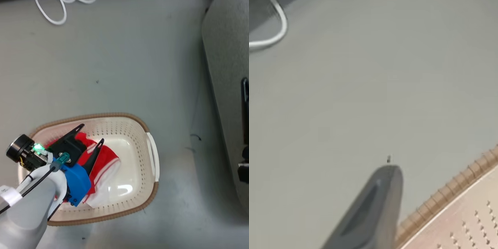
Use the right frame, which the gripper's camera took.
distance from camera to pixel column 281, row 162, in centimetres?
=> The camera is 52.7 centimetres from pixel column 281, row 162.
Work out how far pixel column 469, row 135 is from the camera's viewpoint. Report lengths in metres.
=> Somewhere near 0.461 metres.
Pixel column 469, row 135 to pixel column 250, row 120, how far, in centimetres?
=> That's roughly 27.9 centimetres.
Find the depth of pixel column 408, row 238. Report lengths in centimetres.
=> 26.0 centimetres, roughly.
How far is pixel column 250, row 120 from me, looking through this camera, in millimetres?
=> The camera is 576 millimetres from pixel column 250, row 120.
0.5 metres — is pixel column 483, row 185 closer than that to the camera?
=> Yep.
